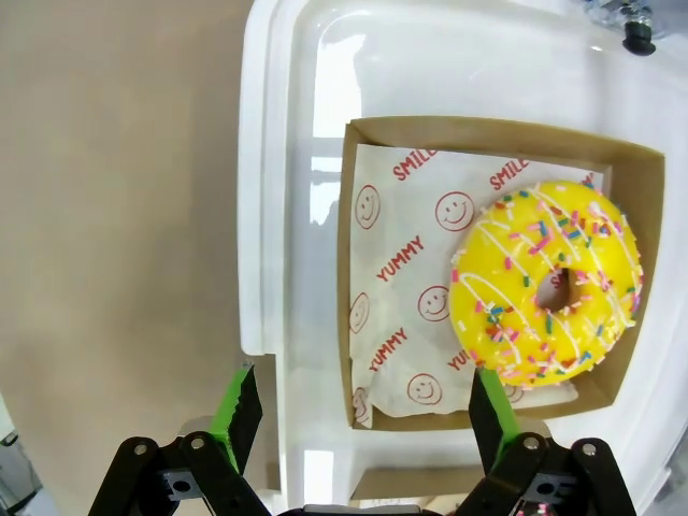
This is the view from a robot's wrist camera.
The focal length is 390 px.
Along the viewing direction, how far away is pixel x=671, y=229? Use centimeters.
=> 16.3
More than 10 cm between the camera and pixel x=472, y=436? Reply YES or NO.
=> YES
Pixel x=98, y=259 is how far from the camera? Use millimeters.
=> 188
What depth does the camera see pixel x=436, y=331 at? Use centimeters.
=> 18.5
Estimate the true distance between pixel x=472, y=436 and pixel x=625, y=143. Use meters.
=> 0.174
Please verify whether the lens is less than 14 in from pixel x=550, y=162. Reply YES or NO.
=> YES
